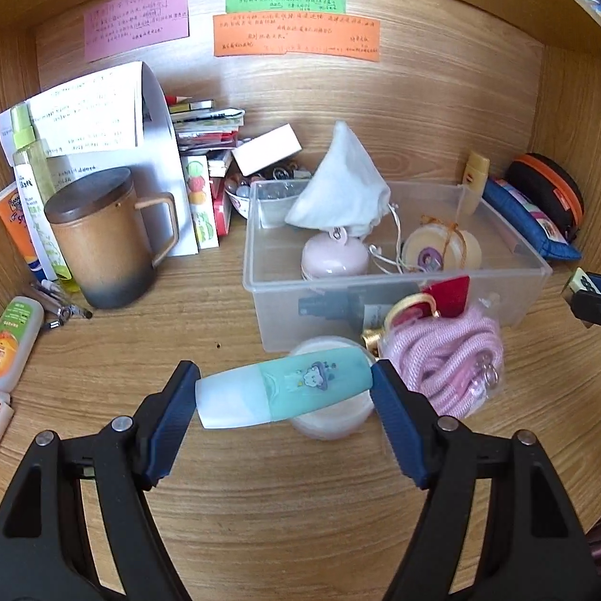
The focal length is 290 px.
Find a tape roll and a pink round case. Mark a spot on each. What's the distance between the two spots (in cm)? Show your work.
Tape roll: pixel (441, 251), depth ≈ 22.3 cm
Pink round case: pixel (334, 263), depth ≈ 24.4 cm
Difference across the image ≈ 9.2 cm
Depth difference = 24.4 - 22.3 = 2.1 cm
Distance = sqrt(difference across the image^2 + depth difference^2) = sqrt(9.2^2 + 2.1^2) = 9.4 cm
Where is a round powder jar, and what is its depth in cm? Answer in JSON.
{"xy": [332, 420], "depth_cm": 15.5}
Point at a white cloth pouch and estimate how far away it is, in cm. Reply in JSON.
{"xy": [341, 182], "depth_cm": 21.9}
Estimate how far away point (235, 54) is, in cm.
26.8
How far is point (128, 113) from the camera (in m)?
0.162
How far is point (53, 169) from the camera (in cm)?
20.6
